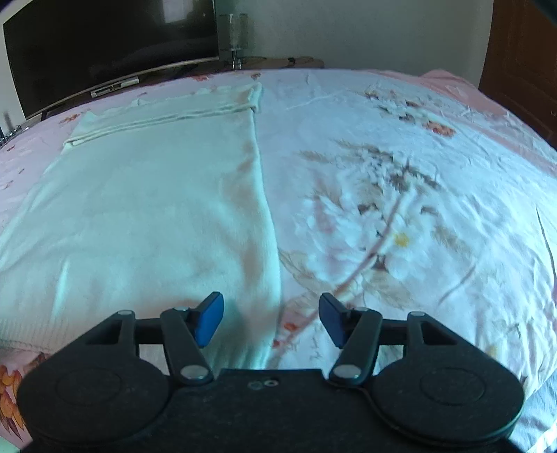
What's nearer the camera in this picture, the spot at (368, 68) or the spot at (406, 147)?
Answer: spot at (406, 147)
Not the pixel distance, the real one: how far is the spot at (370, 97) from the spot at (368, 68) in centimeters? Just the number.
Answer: 100
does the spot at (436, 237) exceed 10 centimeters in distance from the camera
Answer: yes
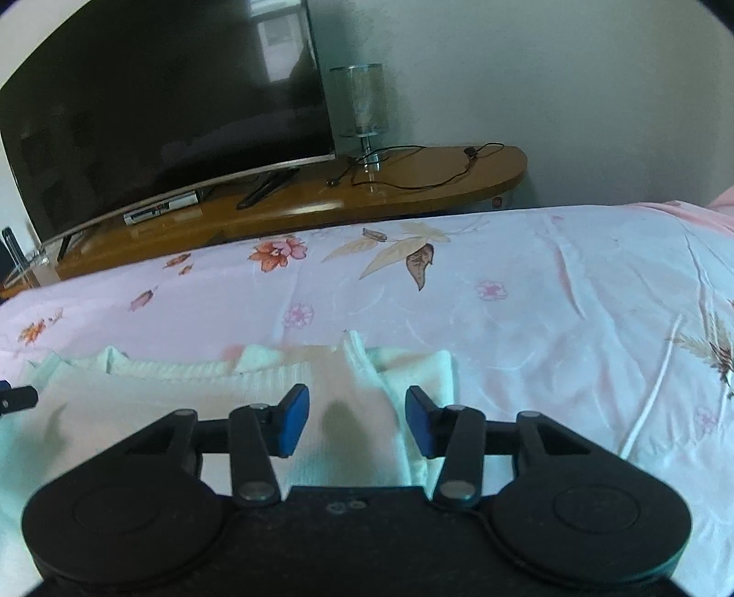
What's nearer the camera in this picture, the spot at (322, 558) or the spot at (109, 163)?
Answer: spot at (322, 558)
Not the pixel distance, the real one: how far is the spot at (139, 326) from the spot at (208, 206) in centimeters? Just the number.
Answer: 60
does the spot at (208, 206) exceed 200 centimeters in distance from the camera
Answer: no
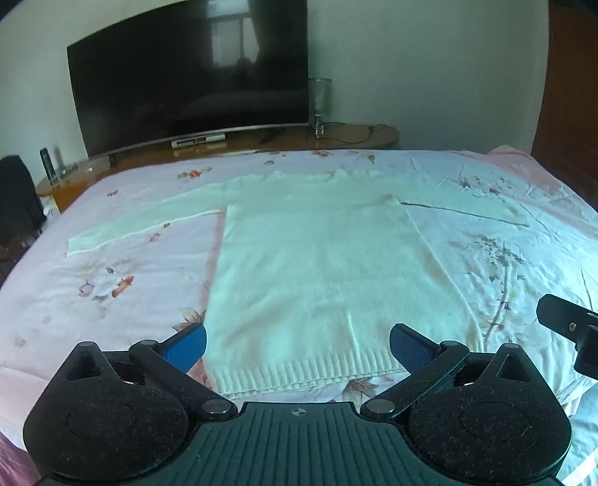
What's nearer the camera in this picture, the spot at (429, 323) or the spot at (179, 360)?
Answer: spot at (179, 360)
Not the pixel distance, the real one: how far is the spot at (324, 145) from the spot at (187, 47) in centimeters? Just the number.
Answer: 77
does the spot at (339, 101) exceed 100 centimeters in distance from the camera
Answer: yes
